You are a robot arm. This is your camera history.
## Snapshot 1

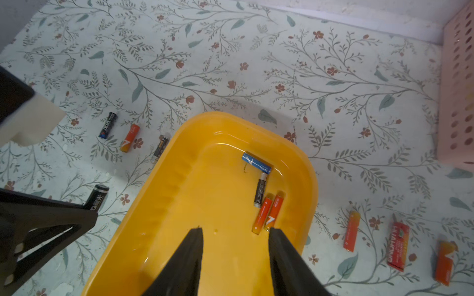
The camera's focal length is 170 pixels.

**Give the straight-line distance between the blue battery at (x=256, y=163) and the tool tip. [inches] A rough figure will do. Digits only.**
6

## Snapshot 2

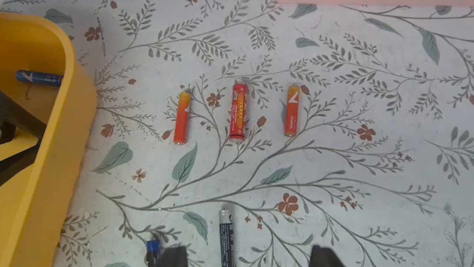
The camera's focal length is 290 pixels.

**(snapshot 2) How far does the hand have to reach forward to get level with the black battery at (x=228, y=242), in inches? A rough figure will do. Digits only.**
3

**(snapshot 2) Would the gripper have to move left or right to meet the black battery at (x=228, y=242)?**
left

